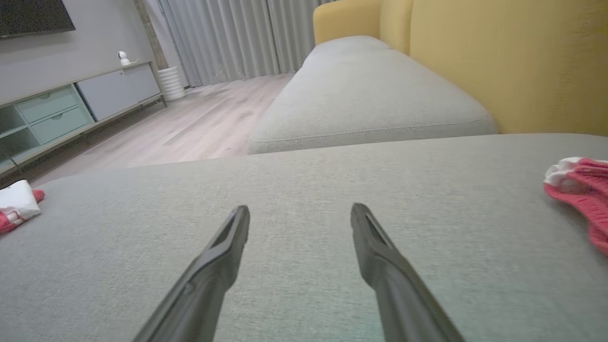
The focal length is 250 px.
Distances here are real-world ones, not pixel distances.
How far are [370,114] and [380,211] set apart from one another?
37.3cm

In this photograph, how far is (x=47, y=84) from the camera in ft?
6.434

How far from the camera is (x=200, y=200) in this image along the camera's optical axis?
29.3 centimetres

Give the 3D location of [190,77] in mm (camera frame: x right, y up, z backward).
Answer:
(-1684, 1391, -3809)

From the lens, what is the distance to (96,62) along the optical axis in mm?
2400

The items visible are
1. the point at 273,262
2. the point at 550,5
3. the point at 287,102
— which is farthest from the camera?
the point at 287,102

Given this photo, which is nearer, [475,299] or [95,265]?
[475,299]

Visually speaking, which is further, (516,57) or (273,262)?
(516,57)

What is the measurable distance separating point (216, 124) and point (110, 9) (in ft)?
6.414

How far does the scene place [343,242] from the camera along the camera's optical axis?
0.204 meters

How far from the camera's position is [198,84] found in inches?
151.81

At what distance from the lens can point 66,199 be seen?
371mm

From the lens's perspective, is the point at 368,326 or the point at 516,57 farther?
the point at 516,57

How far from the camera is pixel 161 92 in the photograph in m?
2.831

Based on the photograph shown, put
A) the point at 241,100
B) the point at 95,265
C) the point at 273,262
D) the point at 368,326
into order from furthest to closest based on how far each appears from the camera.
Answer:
the point at 241,100 → the point at 95,265 → the point at 273,262 → the point at 368,326

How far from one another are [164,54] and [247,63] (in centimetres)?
104.9

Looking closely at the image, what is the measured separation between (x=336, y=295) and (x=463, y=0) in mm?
887

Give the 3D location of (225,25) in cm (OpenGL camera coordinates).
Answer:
(-102.9, 191.4, -343.4)

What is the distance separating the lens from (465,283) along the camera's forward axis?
0.531 feet

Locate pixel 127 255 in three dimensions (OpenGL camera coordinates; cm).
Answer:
(-17.0, -8.1, -23.0)

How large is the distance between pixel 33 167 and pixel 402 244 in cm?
268.3

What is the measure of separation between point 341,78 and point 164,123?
195.9 cm

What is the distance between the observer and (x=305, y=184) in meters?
0.292
